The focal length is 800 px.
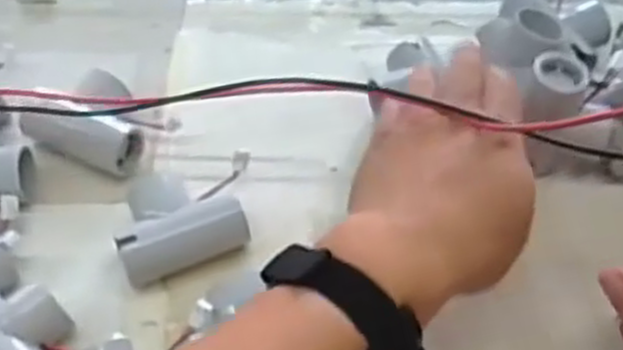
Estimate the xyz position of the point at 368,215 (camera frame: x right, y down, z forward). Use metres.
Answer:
(0.026, 0.018, 0.363)

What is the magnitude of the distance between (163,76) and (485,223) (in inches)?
11.23

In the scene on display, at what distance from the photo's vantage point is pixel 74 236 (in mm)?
504

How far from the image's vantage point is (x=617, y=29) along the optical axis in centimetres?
55.5

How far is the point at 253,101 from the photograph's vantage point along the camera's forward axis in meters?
0.557

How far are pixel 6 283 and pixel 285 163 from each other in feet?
0.607

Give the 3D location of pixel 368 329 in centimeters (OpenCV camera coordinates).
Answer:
(2.4, 6.4, 32.9)

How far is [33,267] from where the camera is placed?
19.31 inches

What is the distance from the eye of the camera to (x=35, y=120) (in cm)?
51.8

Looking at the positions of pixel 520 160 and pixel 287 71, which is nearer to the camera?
pixel 520 160

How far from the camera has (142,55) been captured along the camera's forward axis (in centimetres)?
58.5

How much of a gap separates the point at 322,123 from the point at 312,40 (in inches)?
3.28

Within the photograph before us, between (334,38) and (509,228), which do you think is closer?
(509,228)

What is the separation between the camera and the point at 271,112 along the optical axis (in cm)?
55.2

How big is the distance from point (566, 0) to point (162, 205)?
33.3 cm

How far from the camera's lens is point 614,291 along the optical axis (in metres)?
0.382

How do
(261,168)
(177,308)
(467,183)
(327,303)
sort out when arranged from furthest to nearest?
(261,168)
(177,308)
(467,183)
(327,303)

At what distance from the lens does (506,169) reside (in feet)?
1.299

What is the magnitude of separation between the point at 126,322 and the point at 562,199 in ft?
0.925

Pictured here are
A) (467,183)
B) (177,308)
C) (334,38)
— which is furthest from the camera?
(334,38)

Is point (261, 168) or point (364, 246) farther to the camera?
point (261, 168)

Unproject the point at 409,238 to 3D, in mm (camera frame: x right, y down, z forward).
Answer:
(44, 28, 353)

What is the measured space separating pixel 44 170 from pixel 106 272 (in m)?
0.085
